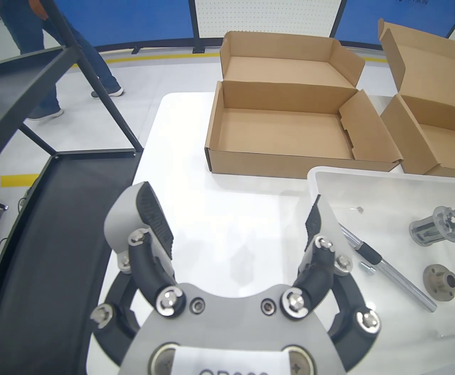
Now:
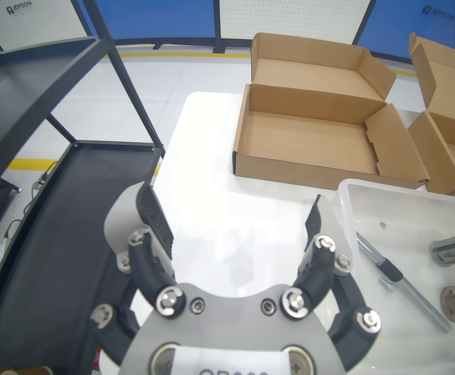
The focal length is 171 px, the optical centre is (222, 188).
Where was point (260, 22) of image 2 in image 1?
[237, 20]
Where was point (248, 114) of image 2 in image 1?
[223, 112]
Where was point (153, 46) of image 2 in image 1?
[131, 50]
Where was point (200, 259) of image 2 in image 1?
[181, 258]
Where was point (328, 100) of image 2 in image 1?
[300, 92]
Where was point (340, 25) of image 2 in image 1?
[316, 17]
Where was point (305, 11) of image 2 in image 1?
[281, 6]
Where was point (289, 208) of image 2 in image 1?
[267, 201]
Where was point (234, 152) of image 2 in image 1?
[206, 148]
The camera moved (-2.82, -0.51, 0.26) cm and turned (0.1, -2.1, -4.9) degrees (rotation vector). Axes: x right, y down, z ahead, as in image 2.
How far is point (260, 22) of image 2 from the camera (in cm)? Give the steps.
Match in image 1: (237, 20)
Lens distortion: too large to triangulate
Estimated depth ≈ 171.2 cm
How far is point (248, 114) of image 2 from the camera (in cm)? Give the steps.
Match in image 1: (223, 112)
Lens distortion: small
Corrected for the turn = (223, 112) rotated by (-0.1, 2.1, 4.9) degrees = (236, 113)
Shift in x = 236 - 248 = -12 px
Pixels from centre = 236 - 222 = 14 px
Depth = (focal length * move right - pixels from centre * move ahead) / shift = (171 * (-2.82) - 14 * 0.26) / (-12) = (-482.22 - 3.64) / (-12) = -485.86 / (-12) = 40.5 cm
